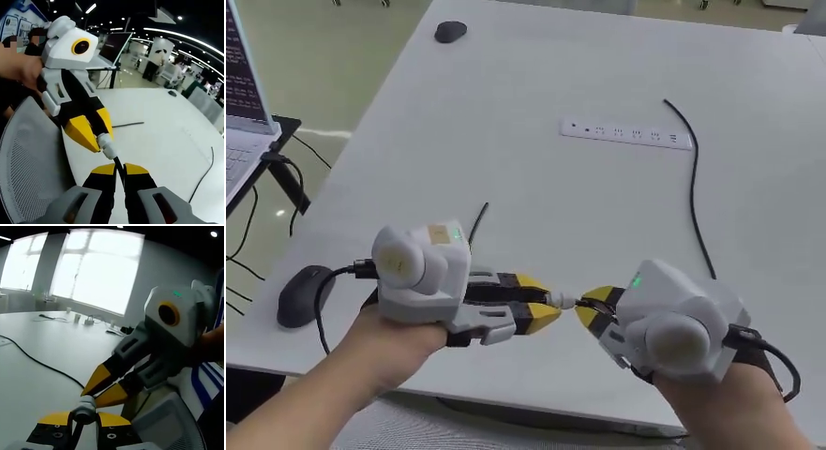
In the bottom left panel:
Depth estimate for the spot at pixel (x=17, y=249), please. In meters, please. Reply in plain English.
Roughly 2.98 m from the viewpoint.
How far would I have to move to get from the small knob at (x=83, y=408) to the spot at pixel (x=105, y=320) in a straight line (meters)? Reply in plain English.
Best guess: 2.57 m.
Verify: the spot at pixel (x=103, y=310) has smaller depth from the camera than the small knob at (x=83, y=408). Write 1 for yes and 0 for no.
0
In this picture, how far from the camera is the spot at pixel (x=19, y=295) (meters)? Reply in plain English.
Maybe 1.68 m.
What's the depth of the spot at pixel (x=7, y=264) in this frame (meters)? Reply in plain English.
About 3.12 m.
